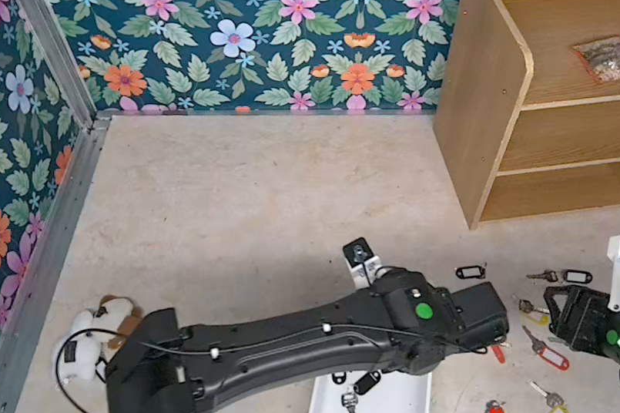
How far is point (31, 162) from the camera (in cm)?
106.8
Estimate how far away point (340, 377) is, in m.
0.87
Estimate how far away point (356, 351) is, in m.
0.48
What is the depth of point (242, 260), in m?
1.02
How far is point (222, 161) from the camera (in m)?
1.15
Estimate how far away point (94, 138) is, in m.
1.22
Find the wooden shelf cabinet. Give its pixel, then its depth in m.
(560, 87), 0.818 m
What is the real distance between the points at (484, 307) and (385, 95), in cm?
72.3
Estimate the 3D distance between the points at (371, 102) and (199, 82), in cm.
37.5
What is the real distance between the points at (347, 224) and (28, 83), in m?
0.66
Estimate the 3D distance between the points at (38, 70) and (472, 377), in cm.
96.3
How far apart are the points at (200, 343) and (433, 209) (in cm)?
69.5
